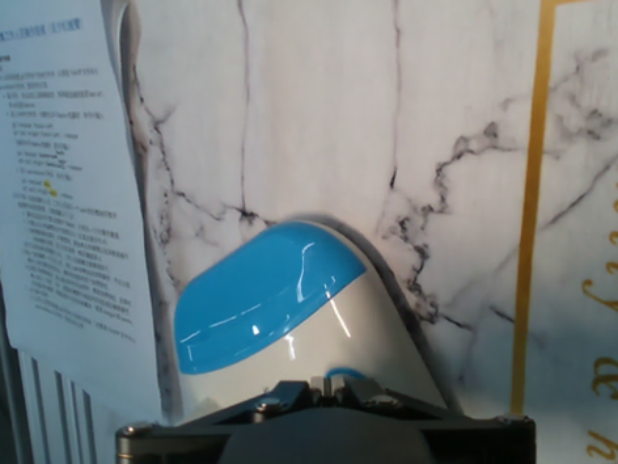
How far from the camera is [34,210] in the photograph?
0.469 metres

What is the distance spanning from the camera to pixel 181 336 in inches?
13.51

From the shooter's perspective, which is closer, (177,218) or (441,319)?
(441,319)

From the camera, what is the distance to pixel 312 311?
0.272 meters

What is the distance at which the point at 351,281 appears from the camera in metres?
0.264

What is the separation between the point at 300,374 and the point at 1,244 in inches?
14.03

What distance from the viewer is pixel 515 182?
224mm

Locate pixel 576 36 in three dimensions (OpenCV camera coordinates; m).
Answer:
(0.091, -0.067, 0.198)

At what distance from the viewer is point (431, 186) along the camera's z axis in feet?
0.810

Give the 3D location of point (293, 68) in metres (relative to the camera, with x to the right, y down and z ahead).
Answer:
(-0.007, -0.077, 0.278)

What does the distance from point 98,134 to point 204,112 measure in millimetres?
98

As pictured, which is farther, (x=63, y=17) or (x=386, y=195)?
(x=63, y=17)

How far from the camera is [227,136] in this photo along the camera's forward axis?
12.48 inches

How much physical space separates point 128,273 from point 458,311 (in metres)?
0.237

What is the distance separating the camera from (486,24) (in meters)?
0.216

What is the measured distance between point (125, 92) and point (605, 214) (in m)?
0.277

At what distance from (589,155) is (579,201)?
0.017m

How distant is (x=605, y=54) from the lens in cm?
19.4

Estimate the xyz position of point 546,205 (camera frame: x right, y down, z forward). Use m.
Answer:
(0.089, -0.010, 0.218)

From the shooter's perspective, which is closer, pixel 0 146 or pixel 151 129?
pixel 151 129

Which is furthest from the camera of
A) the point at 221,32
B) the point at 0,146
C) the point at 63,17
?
the point at 0,146

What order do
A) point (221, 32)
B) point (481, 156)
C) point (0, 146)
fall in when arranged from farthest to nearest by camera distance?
point (0, 146) > point (221, 32) > point (481, 156)

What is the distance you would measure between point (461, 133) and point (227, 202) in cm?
14.6
